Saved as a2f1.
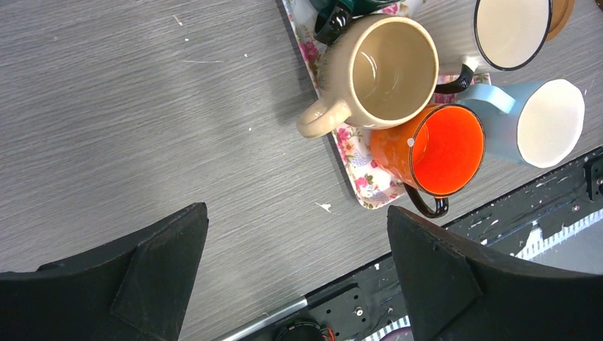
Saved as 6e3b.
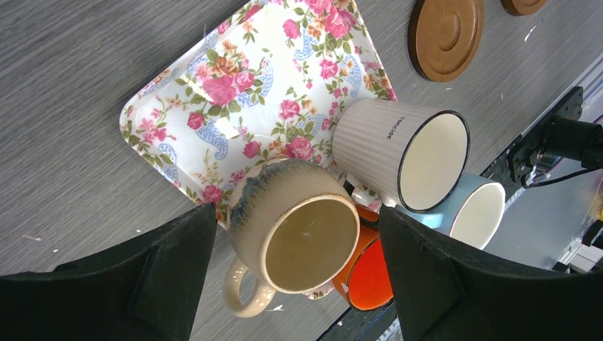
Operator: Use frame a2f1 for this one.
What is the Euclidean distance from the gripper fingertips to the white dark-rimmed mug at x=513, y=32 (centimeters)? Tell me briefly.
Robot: My estimate: 28.0 cm.
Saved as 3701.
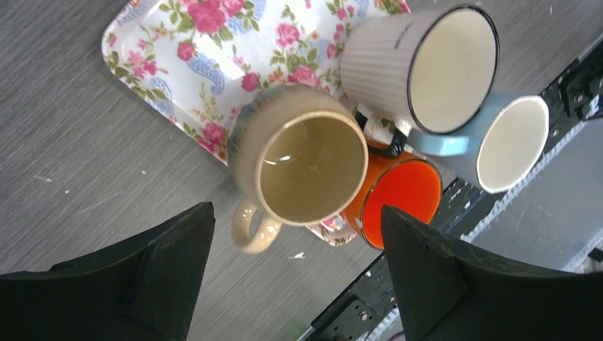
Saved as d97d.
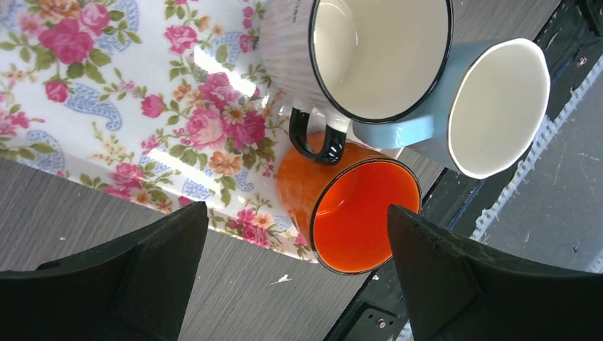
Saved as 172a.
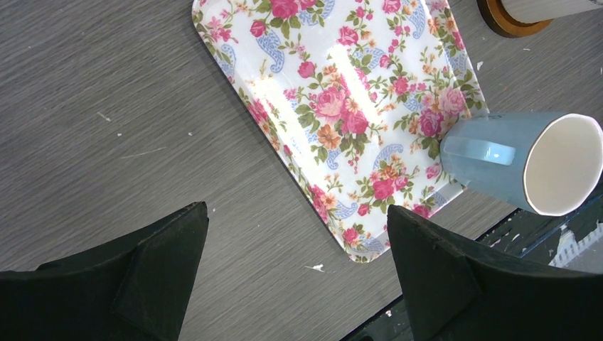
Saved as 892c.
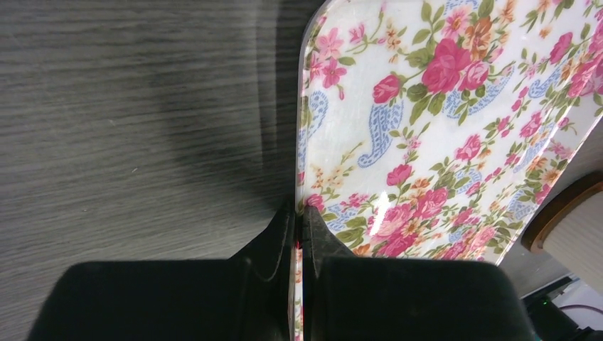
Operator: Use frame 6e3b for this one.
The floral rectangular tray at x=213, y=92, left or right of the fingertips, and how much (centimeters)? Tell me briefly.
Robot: About 6.7 cm left.
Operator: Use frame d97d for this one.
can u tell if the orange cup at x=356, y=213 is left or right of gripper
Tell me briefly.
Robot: Should be right.
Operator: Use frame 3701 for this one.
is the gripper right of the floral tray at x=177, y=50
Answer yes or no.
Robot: Yes
